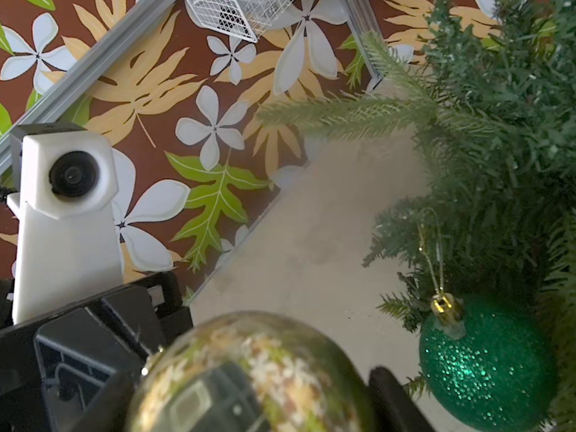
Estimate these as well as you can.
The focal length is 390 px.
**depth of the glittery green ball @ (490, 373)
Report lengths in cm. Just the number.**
16.7

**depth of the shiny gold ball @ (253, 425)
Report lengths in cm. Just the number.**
6.5

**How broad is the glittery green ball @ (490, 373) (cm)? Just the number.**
5.5

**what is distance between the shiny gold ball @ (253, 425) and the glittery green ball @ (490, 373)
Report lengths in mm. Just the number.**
152

